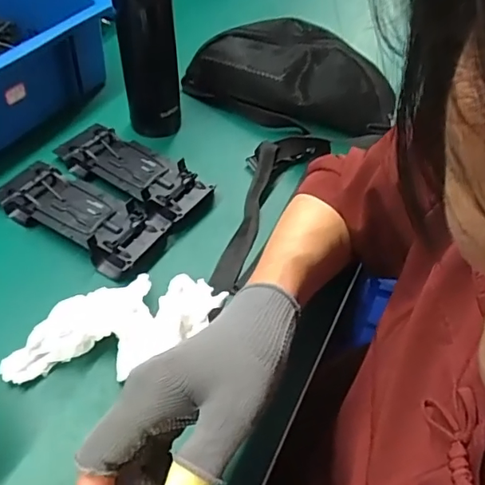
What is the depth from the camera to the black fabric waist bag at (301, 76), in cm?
67.0
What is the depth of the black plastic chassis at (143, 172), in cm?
58.8
